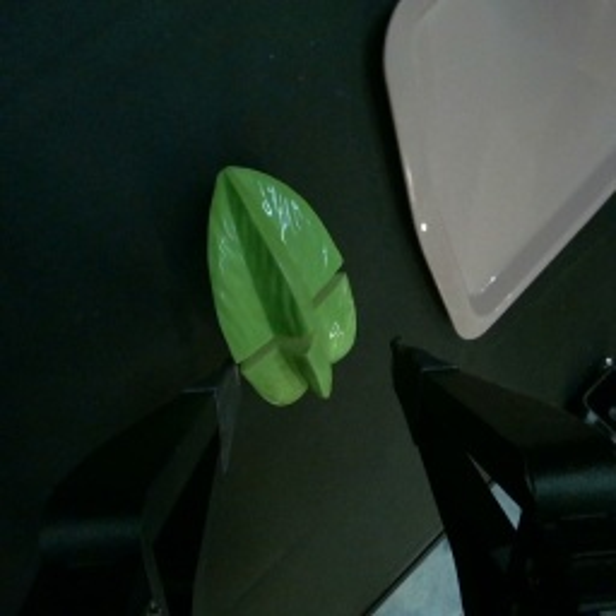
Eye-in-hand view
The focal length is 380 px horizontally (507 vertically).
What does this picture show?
It shows a glossy green leaf-shaped item on a dark surface between a pale pink tray and my black gripper fingers.
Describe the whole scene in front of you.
A shiny green leaf-shaped object lies on a dark surface, near the open black fingers of my gripper. A pale pinkish tray with a raised rim is at the upper right. The lighting is dim, and a small patch of lighter floor or surface shows at the bottom.
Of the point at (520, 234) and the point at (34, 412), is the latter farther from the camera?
no
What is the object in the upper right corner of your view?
A pale pink tray
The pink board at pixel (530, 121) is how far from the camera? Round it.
20 cm
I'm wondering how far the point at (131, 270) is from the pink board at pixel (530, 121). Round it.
20 cm
